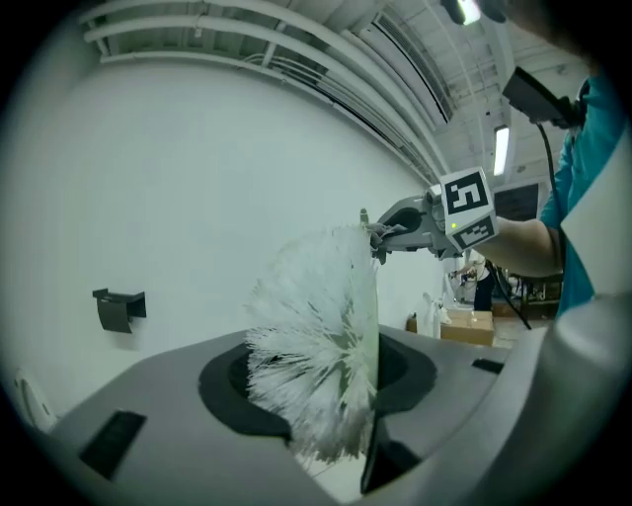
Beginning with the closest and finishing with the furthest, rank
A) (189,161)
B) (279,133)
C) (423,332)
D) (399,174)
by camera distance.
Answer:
(189,161) < (279,133) < (423,332) < (399,174)

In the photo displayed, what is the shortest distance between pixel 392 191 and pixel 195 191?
5.056ft

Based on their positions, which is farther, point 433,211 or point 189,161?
point 189,161

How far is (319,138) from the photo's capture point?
87.3 centimetres

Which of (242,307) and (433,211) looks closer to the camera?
(433,211)

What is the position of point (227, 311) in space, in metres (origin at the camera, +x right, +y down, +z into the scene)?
(-0.343, 0.234, 0.514)

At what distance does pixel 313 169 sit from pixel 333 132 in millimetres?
467

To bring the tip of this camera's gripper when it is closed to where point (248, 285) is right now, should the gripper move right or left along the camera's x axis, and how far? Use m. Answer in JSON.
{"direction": "left", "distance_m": 0.281}

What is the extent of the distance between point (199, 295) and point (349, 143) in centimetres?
138.5

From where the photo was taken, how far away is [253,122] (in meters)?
0.627

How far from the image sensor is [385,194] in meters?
1.229

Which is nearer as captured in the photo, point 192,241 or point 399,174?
point 192,241

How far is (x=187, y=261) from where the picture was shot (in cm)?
45.2

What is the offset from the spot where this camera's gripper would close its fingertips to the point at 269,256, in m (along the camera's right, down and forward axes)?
(-0.209, -0.035, 0.527)

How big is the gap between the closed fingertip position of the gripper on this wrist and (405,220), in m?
0.230

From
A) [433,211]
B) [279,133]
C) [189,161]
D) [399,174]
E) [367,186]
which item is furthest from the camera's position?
[399,174]

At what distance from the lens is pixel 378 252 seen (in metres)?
0.251

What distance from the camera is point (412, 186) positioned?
165.4cm

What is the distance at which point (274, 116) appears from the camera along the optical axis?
2.288 feet

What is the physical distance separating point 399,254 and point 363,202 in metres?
0.591

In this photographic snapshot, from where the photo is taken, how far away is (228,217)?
0.553 metres

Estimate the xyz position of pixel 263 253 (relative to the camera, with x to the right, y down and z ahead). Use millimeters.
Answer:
(-224, 5, 623)

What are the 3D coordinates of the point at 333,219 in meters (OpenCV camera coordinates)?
(0.107, -0.191, 0.860)

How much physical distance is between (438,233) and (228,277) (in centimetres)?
64.2

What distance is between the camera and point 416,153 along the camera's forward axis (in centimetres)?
148.3

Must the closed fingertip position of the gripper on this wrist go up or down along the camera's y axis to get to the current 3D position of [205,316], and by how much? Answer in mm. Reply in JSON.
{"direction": "down", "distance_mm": 192}

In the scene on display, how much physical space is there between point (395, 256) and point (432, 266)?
1072mm
